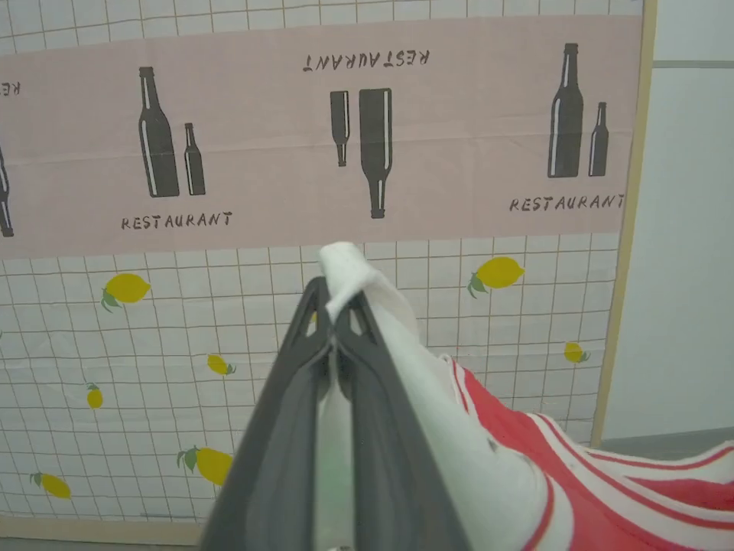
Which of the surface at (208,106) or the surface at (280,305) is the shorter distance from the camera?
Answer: the surface at (208,106)
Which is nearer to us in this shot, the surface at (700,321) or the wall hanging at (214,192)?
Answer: the wall hanging at (214,192)
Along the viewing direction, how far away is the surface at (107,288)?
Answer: 551 millimeters
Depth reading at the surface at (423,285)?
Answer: 603 millimeters
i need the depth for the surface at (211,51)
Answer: 475 millimeters
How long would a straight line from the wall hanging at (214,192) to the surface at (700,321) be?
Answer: 1043 millimeters
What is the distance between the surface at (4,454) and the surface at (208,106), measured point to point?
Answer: 766 millimeters
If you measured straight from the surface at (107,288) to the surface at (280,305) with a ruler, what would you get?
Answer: 283 millimeters
